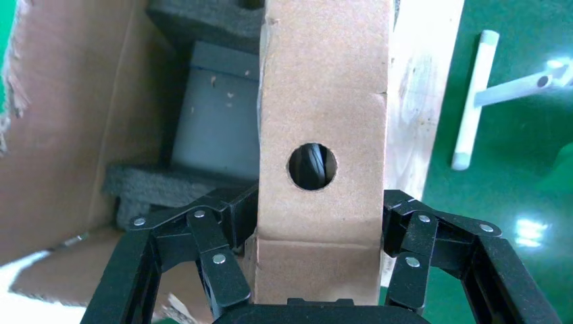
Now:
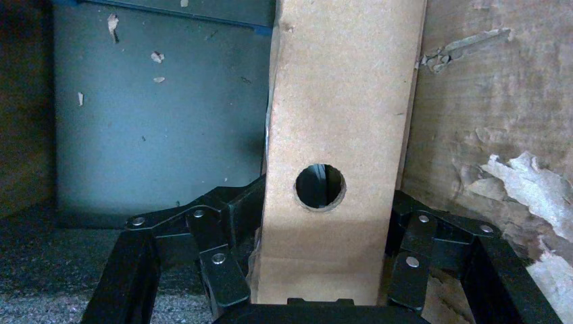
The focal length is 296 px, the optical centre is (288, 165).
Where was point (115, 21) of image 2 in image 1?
[214, 77]
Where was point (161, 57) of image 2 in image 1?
[232, 95]
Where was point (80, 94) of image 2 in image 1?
[193, 108]
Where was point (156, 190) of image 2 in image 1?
[219, 159]
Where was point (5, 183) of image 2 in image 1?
[152, 145]
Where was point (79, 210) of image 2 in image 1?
[181, 164]
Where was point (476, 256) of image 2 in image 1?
on the gripper
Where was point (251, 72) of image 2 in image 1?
hidden
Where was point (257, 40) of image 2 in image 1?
hidden
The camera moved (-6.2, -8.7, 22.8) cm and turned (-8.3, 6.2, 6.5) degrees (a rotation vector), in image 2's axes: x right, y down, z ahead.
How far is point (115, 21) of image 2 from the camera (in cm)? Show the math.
Same point in image 1: (214, 77)
Lens distortion: small
Without the rotation = (214, 77) rotated by (8.3, -6.2, -6.5) degrees = (161, 36)
Shift in x = 161 - 115 = 46 px
Pixels from centre = 161 - 288 = -127 px
Depth = (focal length * move right - pixels from centre * move ahead) / shift = (296 * (-6.2) - (-127) * 22.8) / 46 = (-1835.2 - (-2895.6)) / 46 = 1060.4 / 46 = 23.1 cm
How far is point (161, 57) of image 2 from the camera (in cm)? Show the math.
Same point in image 1: (232, 95)
Lens distortion: small
Without the rotation = (232, 95) rotated by (8.3, -6.2, -6.5) degrees = (184, 54)
Shift in x = 184 - 161 = 23 px
Pixels from centre = 184 - 288 = -104 px
Depth = (focal length * move right - pixels from centre * move ahead) / shift = (296 * (-6.2) - (-104) * 22.8) / 23 = (-1835.2 - (-2371.2)) / 23 = 536 / 23 = 23.3 cm
